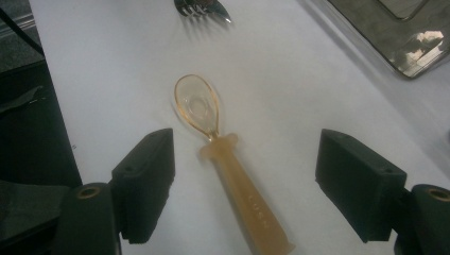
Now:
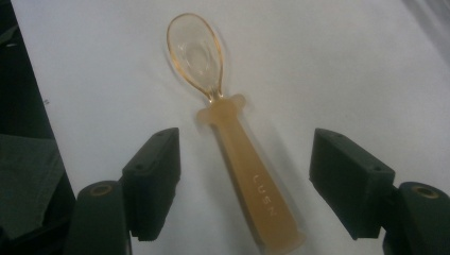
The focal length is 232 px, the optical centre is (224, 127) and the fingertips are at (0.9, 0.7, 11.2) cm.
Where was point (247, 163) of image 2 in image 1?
[242, 187]
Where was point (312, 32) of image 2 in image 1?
[287, 83]
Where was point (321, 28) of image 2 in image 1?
[293, 80]
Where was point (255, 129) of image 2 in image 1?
[247, 160]
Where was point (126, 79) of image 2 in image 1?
[141, 125]
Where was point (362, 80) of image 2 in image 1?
[329, 118]
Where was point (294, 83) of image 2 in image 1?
[276, 123]
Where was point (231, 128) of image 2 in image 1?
[228, 159]
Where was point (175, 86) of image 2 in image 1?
[181, 129]
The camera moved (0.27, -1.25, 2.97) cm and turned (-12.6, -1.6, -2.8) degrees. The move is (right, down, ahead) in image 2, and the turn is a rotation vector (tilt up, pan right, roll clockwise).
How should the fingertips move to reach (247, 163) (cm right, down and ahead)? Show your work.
Same point in image 1: (242, 187)
Lens distortion: small
Corrected for the turn = (242, 187) rotated by (12.6, 1.6, 2.8) degrees = (246, 136)
Disparity in y = 136 - 163 = -27 px
Pixels from centre = 136 - 127 = 9 px
Depth = (focal length * move down - pixels from centre * move ahead) / disparity = (232 * (-1.25) - 9 * 2.97) / (-27) = (-290 - 26.73) / (-27) = -316.73 / (-27) = 11.7 cm
Right of the camera = (x - centre x) * depth / focal length = (247 - 224) * 11.7 / 232 = 1.2 cm
Down from the camera = (y - centre y) * depth / focal length = (163 - 127) * 11.7 / 232 = 1.8 cm
Offset = (right, down, depth) - fingertips = (1.2, 1.8, 11.7) - (0.9, 0.7, 11.2) = (0.3, 1.1, 0.5) cm
Between the fingers? maybe
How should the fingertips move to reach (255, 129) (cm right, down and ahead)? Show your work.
Same point in image 1: (247, 160)
Lens distortion: small
Corrected for the turn = (247, 160) rotated by (12.6, 1.6, 2.8) degrees = (253, 110)
Disparity in y = 110 - 129 = -19 px
Pixels from centre = 110 - 127 = -17 px
Depth = (focal length * move down - pixels from centre * move ahead) / disparity = (232 * (-1.25) - (-17) * 2.97) / (-19) = (-290 - (-50.49)) / (-19) = -239.51 / (-19) = 12.6 cm
Right of the camera = (x - centre x) * depth / focal length = (255 - 224) * 12.6 / 232 = 1.7 cm
Down from the camera = (y - centre y) * depth / focal length = (129 - 127) * 12.6 / 232 = 0.1 cm
Offset = (right, down, depth) - fingertips = (1.7, 0.1, 12.6) - (0.9, 0.7, 11.2) = (0.8, -0.6, 1.4) cm
Between the fingers? maybe
